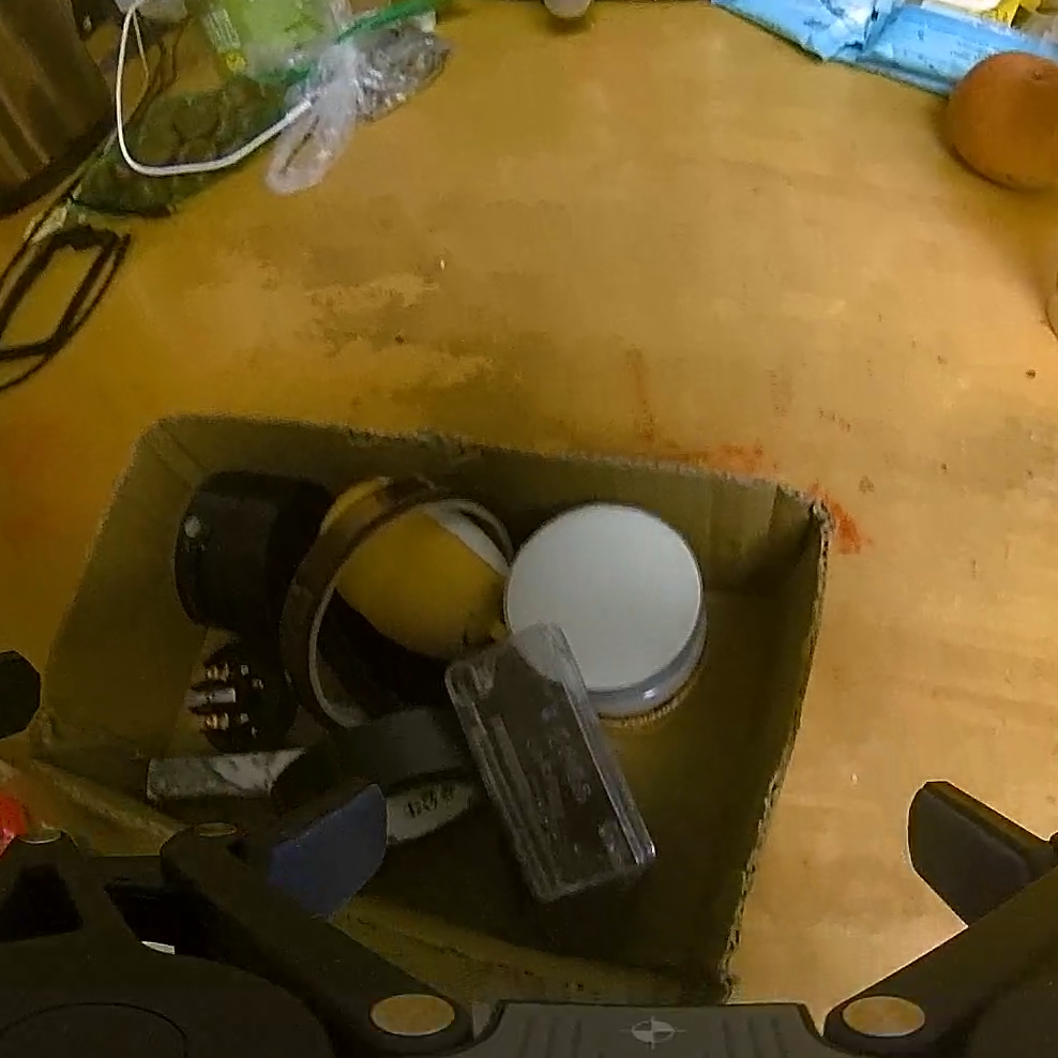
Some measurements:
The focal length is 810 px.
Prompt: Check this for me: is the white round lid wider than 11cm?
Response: no

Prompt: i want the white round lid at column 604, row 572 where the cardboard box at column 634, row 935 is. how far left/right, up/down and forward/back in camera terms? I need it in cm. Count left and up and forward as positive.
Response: -0.7, -11.4, 2.3

